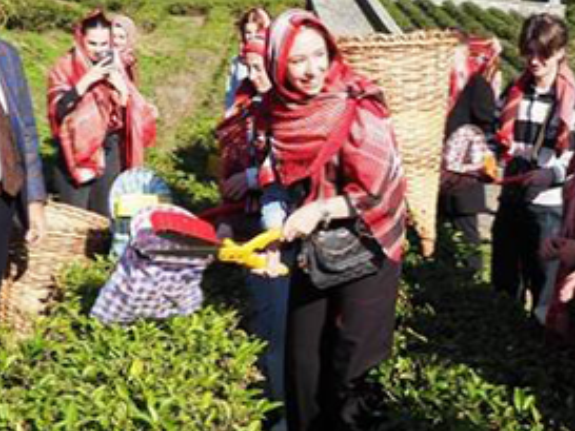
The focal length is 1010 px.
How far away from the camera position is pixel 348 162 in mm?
3333

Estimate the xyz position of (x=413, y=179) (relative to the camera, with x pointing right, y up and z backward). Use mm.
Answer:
(657, 185, -5199)

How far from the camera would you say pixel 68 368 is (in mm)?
3061

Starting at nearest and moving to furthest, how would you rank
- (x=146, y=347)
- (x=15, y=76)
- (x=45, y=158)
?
(x=146, y=347), (x=15, y=76), (x=45, y=158)

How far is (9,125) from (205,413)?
180 centimetres

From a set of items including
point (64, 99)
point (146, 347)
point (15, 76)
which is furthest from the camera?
point (64, 99)

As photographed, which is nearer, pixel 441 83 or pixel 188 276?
pixel 188 276

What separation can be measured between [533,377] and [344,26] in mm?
21106

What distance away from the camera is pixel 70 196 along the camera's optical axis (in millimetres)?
5980

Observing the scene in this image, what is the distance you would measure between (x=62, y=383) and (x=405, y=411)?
1.05 m

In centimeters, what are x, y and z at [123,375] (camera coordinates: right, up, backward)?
(-48, -47, -307)

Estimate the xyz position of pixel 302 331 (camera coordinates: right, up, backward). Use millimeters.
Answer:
(55, -405, -3571)

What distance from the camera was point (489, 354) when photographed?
357 centimetres

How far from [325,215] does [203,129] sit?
671 cm

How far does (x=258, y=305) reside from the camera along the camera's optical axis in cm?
442

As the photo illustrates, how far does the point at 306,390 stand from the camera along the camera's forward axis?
361cm

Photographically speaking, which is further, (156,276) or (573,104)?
(573,104)

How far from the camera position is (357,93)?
10.9 ft

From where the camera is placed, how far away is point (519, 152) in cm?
512

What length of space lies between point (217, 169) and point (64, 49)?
12.4 m

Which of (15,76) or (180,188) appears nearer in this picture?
(15,76)

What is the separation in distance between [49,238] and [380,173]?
1.83m

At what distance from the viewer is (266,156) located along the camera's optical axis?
3689 mm
